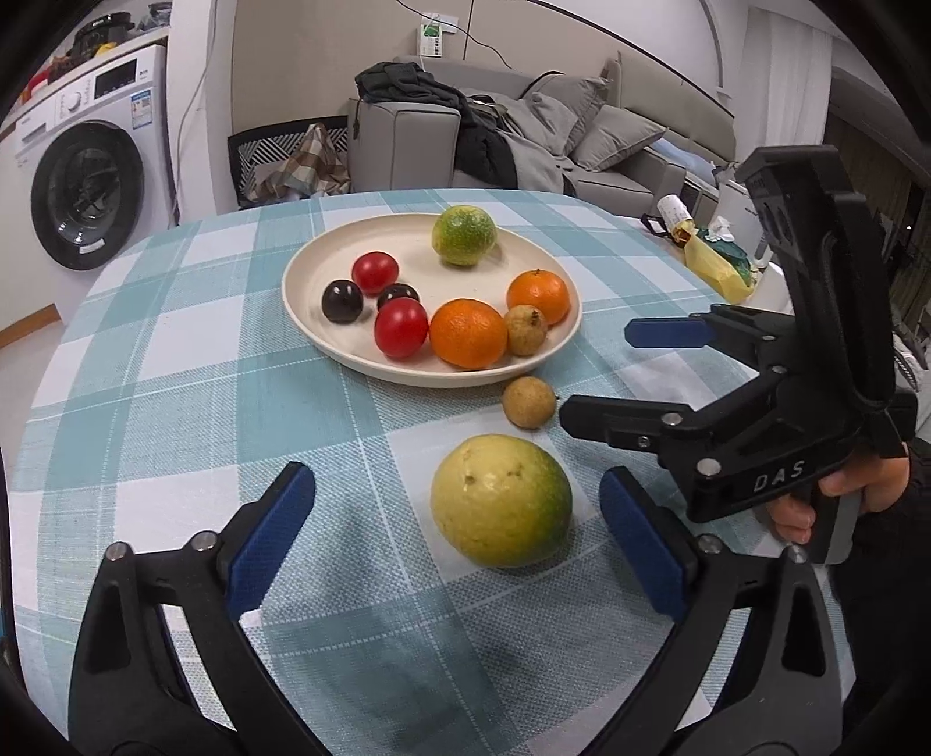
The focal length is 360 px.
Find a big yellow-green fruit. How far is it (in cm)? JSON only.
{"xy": [499, 494], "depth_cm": 10.1}
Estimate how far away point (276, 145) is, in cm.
110.3
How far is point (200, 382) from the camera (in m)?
0.166
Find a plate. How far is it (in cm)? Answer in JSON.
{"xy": [402, 234], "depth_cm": 28.8}
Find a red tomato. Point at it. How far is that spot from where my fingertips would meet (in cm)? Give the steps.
Where the fingertips would meet: pixel (453, 457), depth ≈ 13.1 cm
Red tomato: pixel (402, 326), depth ≈ 17.7 cm
Forward = object depth − fingertip depth = 17.7 − 13.1 = 4.6 cm
Right of the fingertips ≈ -2.5 cm
Down from the fingertips ≈ -5.4 cm
Total distance = √(forward² + right² + down²) = √(4.6² + (-2.5)² + (-5.4)²) = 7.5 cm
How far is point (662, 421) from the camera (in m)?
0.110
